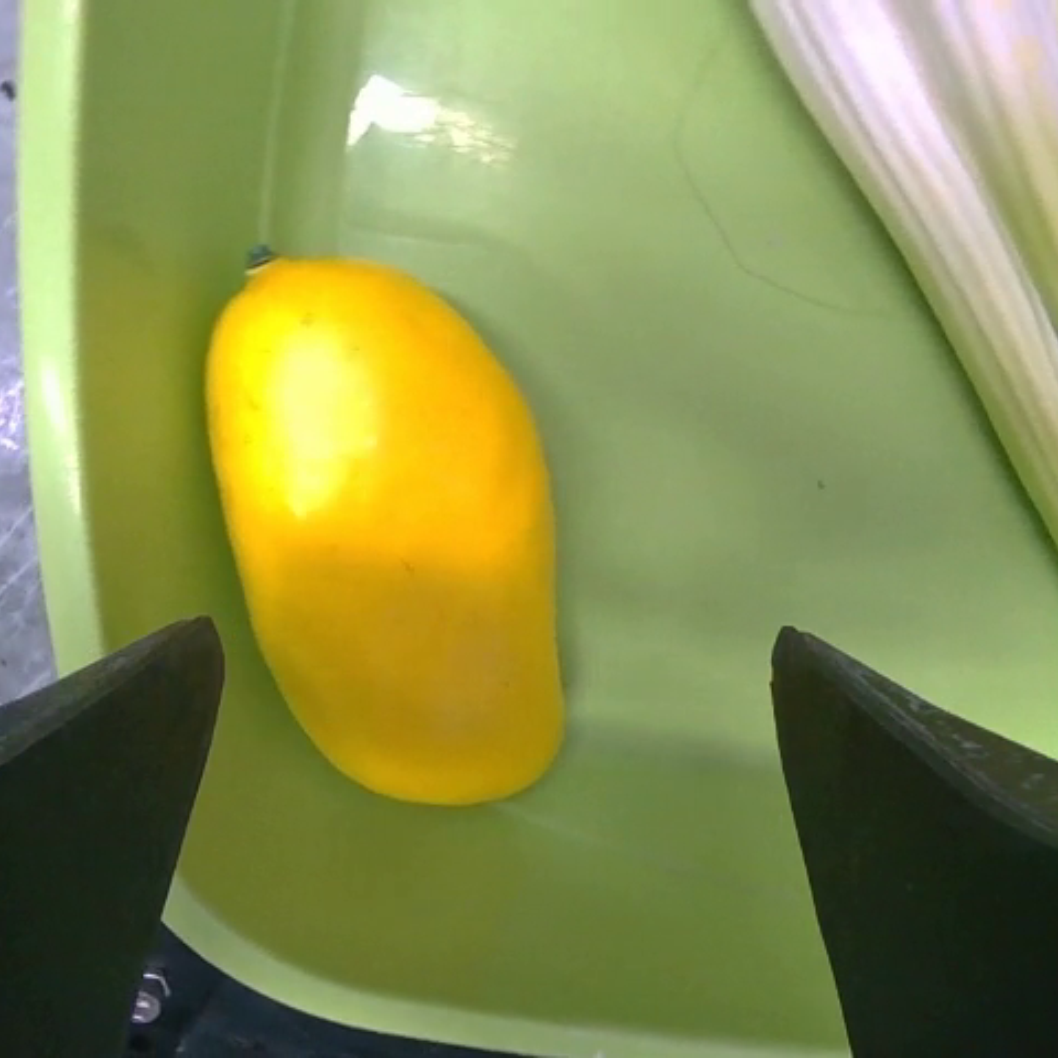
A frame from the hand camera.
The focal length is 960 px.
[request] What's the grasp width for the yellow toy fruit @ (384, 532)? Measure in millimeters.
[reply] Maybe 60 mm.
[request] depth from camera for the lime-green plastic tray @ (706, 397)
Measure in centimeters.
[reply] About 21.9 cm.
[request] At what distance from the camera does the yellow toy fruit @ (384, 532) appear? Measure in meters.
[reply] 0.166 m or so.
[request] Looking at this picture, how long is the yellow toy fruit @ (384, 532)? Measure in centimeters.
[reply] Somewhere around 11.0 cm.
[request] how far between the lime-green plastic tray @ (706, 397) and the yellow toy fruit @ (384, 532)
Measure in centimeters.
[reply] Straight line: 9.0 cm.
